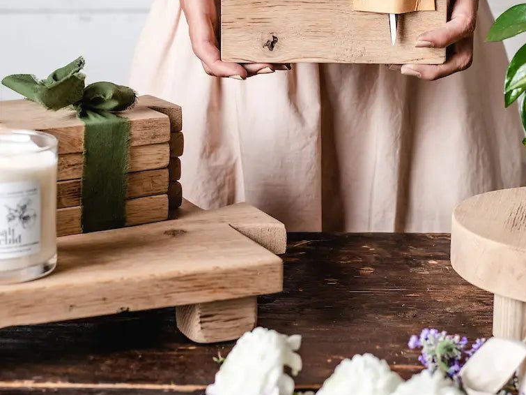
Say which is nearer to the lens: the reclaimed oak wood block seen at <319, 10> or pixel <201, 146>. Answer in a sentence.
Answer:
The reclaimed oak wood block seen at <319, 10> is nearer the lens.
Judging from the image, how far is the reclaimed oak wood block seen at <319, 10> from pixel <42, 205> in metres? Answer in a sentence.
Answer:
I get 0.36 meters.
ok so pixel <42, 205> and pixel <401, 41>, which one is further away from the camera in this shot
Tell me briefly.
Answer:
Pixel <401, 41>, I'd say.
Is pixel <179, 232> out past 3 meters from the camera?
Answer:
No
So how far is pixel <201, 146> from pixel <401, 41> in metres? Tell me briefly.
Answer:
0.38 meters or so.
